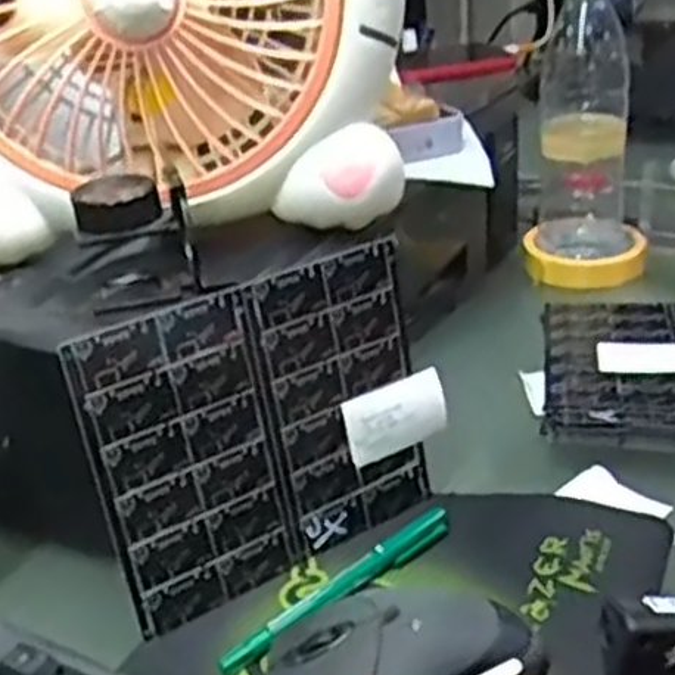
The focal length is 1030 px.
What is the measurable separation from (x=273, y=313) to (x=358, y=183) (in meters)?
0.103

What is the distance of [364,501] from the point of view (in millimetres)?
521

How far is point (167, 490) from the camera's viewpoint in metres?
0.454

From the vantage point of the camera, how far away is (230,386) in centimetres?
46.3

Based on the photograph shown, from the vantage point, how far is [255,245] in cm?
57.1

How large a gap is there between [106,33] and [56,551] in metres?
0.258

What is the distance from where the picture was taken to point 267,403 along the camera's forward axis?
0.476 metres

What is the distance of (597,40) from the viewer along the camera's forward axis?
70.3 cm

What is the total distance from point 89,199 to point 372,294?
13.5cm

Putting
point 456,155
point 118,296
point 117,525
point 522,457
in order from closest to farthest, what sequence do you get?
point 117,525
point 118,296
point 456,155
point 522,457

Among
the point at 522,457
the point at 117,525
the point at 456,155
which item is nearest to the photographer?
the point at 117,525

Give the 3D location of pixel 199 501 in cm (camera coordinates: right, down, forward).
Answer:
(-6.1, 7.4, 46.4)

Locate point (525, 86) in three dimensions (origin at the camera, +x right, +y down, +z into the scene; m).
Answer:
(0.141, -0.187, 0.775)

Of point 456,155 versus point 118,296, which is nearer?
point 118,296

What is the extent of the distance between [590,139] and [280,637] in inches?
18.74

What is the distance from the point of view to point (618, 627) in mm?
333

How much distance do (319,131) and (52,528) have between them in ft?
0.802

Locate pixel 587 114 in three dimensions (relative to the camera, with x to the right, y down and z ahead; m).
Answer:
(0.182, -0.162, 0.750)

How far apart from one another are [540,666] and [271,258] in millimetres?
268

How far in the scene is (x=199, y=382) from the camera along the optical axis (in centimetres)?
45.4

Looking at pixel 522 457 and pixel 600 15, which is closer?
pixel 600 15

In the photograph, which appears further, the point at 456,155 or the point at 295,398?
the point at 456,155

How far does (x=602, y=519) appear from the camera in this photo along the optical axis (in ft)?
1.612
